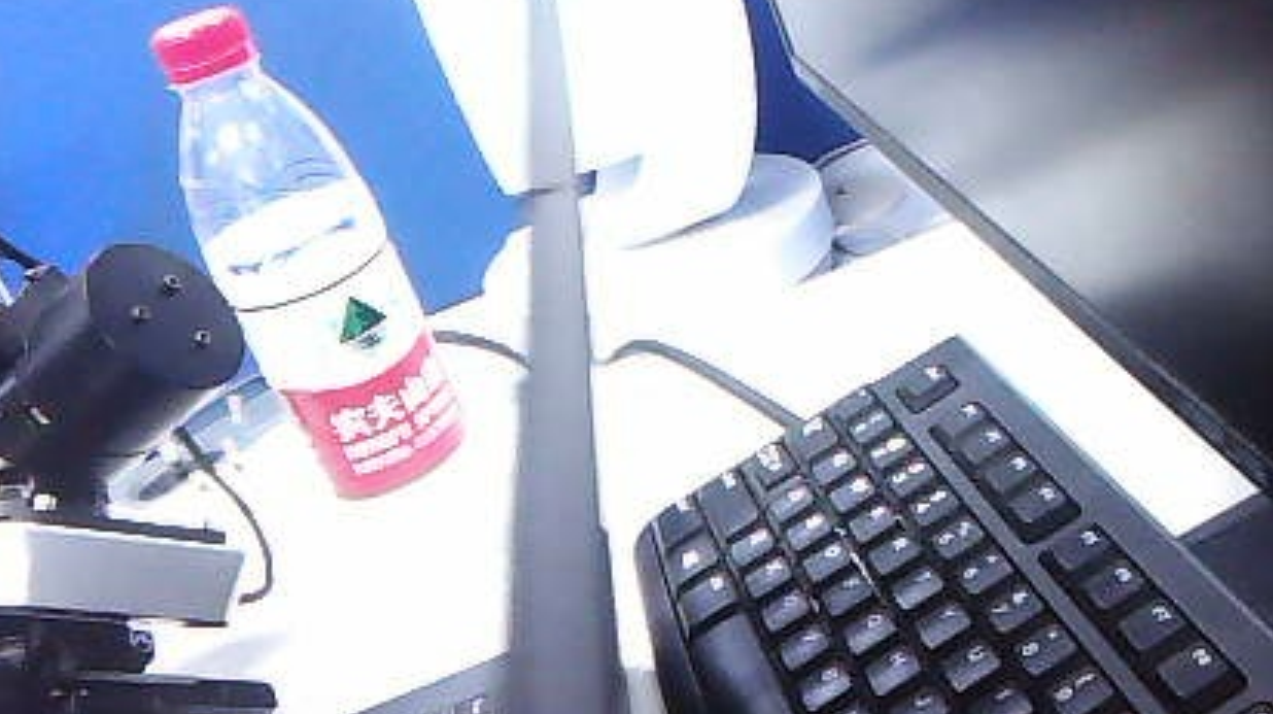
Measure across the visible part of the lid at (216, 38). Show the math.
Physical span ≈ 3.2 cm
Endpoints: (159, 60), (249, 27)
Span in the image = √((249 − 159)² + (60 − 27)²) = 96 px
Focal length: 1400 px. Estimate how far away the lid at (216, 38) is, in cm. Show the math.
Distance = focal length × physical span / span in the image = 1400 × 3.2 / 96 = 46.7 cm
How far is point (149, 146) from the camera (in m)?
0.822
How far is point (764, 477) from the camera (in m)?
0.495
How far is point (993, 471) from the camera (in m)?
0.438
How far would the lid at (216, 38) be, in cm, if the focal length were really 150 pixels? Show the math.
Distance = focal length × physical span / span in the image = 150 × 3.2 / 96 = 5.0 cm
